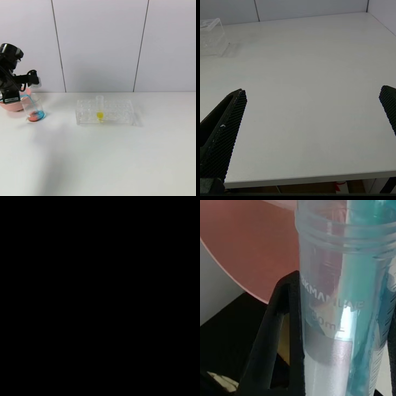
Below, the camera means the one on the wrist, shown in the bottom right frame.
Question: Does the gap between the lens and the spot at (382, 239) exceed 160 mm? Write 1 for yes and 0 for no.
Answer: 0

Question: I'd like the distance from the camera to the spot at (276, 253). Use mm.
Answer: 281 mm

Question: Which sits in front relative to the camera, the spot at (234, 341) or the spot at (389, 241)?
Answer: the spot at (389, 241)

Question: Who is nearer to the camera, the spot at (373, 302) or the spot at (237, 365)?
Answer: the spot at (373, 302)

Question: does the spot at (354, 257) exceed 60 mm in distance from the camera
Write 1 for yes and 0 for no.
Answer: 1

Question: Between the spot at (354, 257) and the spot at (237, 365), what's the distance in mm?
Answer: 1016 mm

